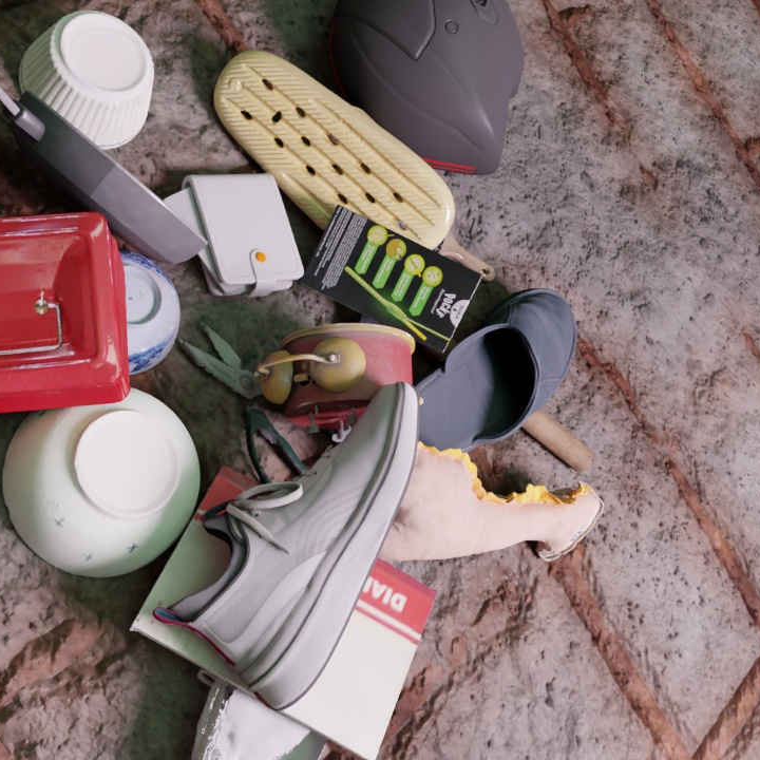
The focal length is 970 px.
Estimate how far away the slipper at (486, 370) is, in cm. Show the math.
Edges: (419, 441), (568, 304)
Real size across the line of sight ≈ 19.5 cm
Apparent size = √((568 - 419)² + (441 - 304)²) = 202 px
Depth = focal length × real size / apparent size = 970 × 19.5 / 202 = 93.6 cm
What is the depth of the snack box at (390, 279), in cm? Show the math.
Edges: (318, 242), (463, 316)
Real size across the line of sight ≈ 15.0 cm
Apparent size = √((463 - 318)² + (316 - 242)²) = 163 px
Depth = focal length × real size / apparent size = 970 × 15.0 / 163 = 89.3 cm
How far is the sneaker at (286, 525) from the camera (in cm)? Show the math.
Edges: (402, 382), (242, 685)
Real size across the line of sight ≈ 25.7 cm
Apparent size = √((402 - 242)² + (685 - 382)²) = 343 px
Depth = focal length × real size / apparent size = 970 × 25.7 / 343 = 72.7 cm
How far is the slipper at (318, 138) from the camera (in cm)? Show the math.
Edges: (222, 72), (438, 247)
Real size across the line of sight ≈ 26.9 cm
Apparent size = √((438 - 222)² + (247 - 72)²) = 278 px
Depth = focal length × real size / apparent size = 970 × 26.9 / 278 = 93.9 cm
